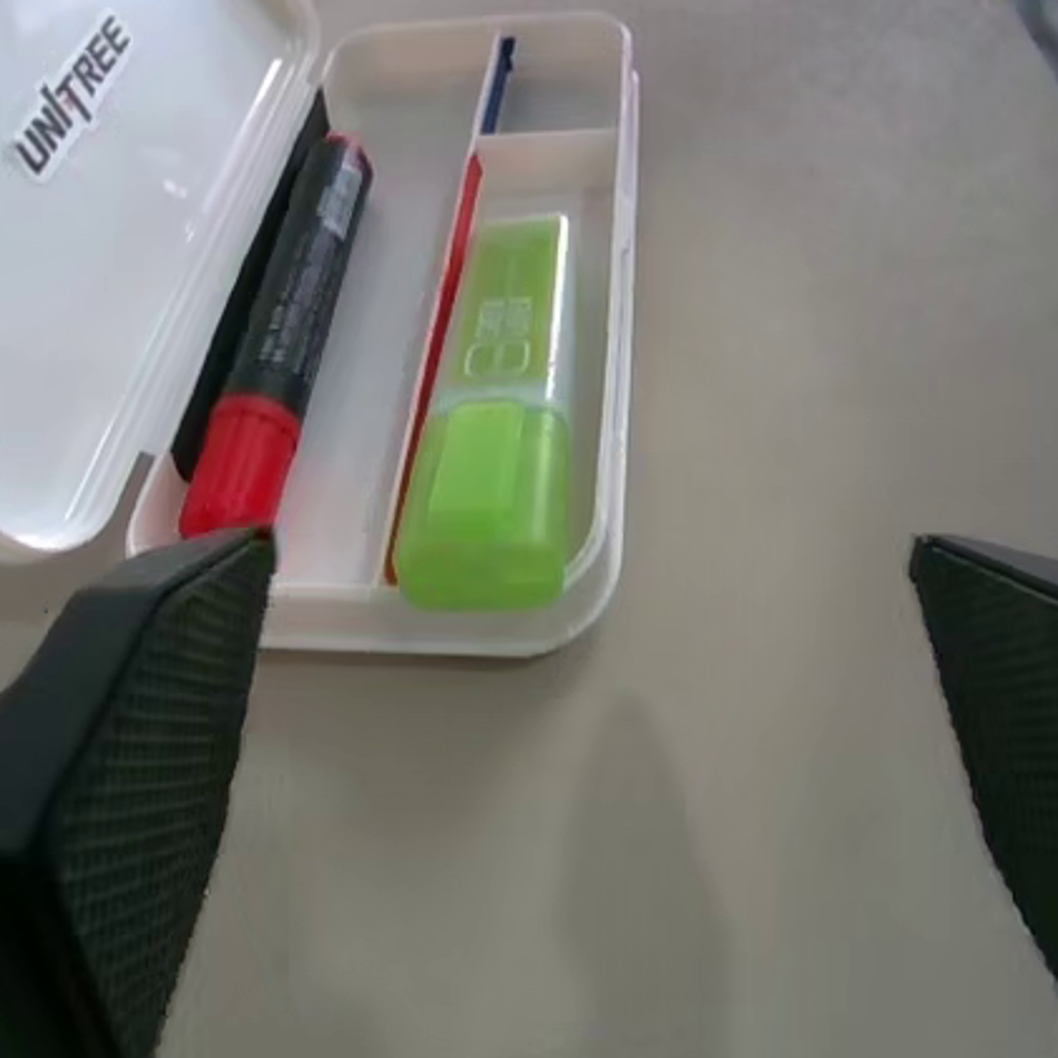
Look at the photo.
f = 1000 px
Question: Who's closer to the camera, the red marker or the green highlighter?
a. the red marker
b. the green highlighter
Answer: b

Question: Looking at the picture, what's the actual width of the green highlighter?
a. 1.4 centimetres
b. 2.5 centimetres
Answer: b

